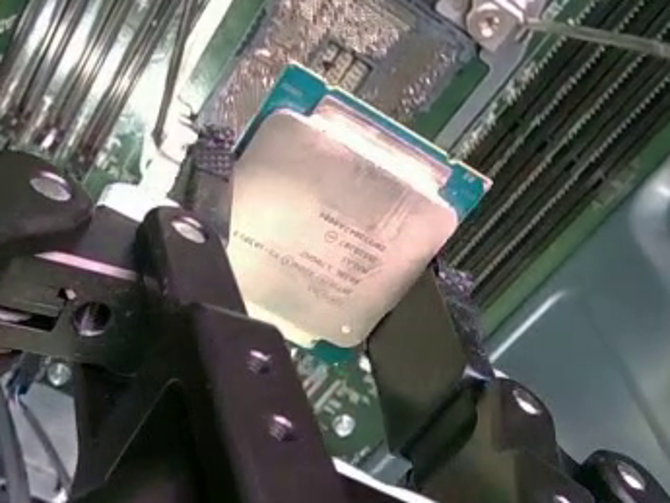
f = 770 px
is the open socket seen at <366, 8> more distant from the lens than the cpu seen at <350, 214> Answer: yep
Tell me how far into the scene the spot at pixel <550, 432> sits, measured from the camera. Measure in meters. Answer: 0.119 meters
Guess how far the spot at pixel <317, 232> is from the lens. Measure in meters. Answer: 0.146 meters
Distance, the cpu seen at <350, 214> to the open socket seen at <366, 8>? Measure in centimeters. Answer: 7.7 centimeters
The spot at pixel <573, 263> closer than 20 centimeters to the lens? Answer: nope
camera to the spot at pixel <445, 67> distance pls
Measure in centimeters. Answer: 20.7 centimeters
